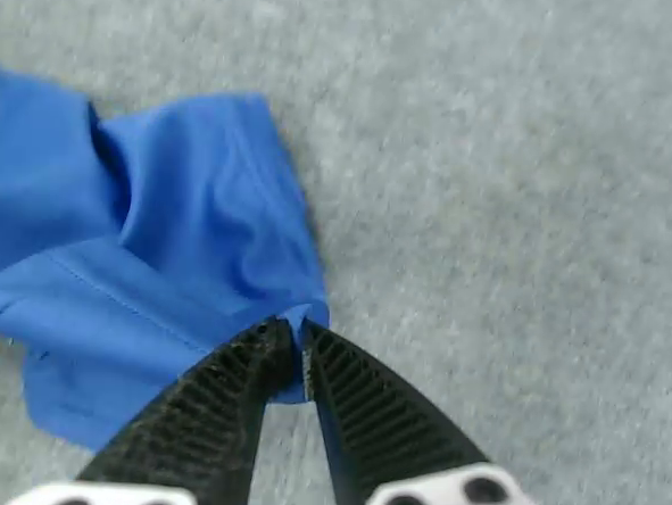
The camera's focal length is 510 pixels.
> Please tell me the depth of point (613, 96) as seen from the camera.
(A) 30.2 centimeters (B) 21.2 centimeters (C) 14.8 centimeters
A
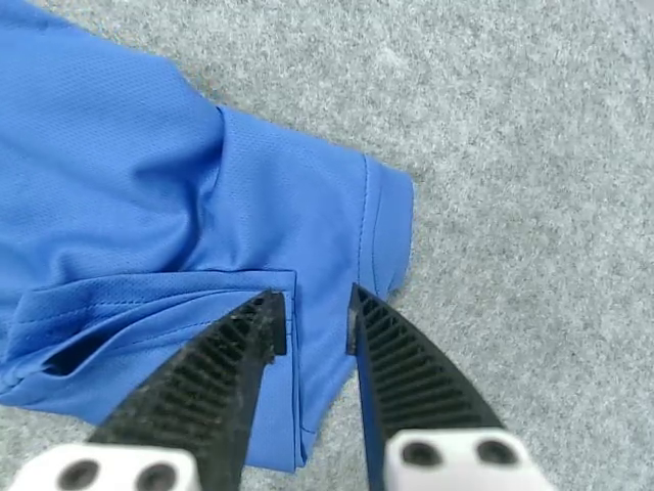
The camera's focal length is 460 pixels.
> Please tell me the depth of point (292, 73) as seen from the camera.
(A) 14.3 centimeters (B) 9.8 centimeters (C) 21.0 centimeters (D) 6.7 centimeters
C
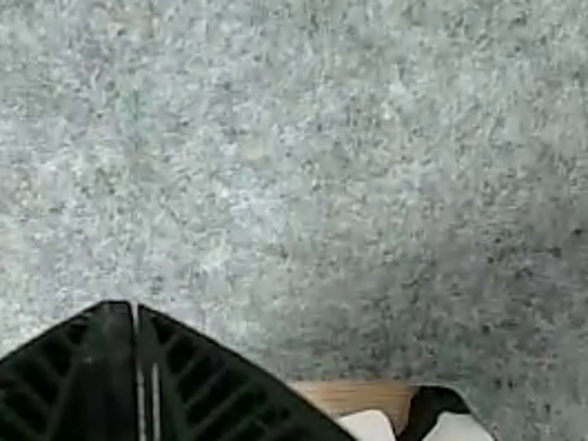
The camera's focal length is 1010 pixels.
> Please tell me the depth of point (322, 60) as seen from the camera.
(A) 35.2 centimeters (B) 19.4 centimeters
B
